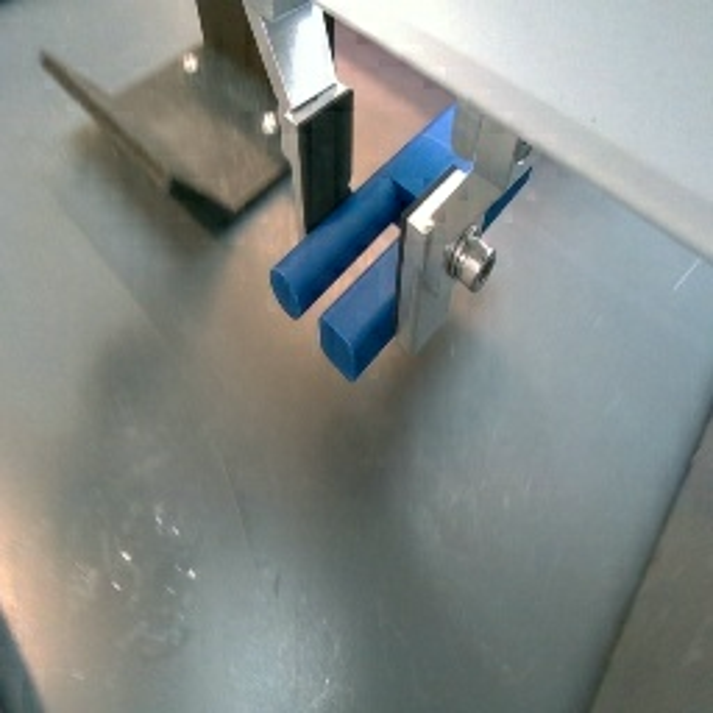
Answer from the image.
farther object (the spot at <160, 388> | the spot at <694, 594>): The spot at <160, 388>
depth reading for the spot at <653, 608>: 13.0 centimeters
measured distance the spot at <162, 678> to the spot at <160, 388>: 8.2 centimeters
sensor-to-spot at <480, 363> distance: 18.4 centimeters
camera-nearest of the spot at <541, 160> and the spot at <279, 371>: The spot at <279, 371>
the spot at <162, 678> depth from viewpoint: 13.3 centimeters
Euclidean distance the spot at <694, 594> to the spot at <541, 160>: 18.3 centimeters
